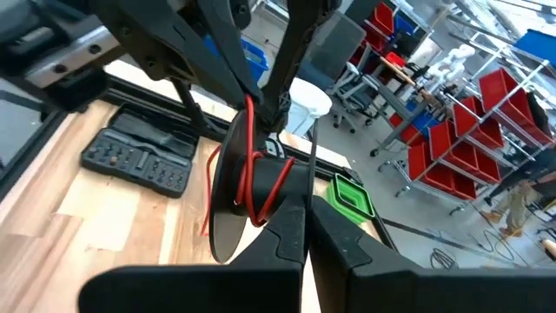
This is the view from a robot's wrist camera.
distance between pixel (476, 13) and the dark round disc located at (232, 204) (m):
6.15
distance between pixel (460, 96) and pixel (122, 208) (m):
3.54
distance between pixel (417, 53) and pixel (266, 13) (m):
2.54
